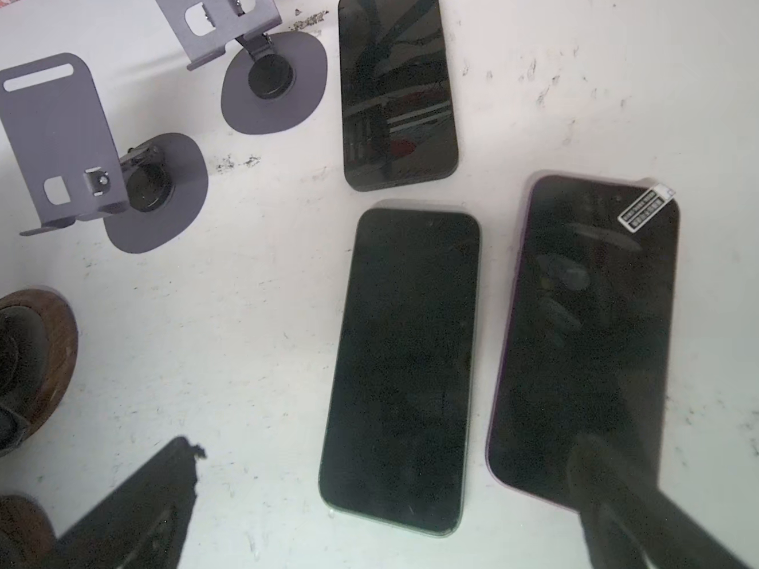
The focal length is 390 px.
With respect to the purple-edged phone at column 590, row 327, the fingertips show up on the left side of the frame.
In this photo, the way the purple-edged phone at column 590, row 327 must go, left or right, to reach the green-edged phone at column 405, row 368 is left.
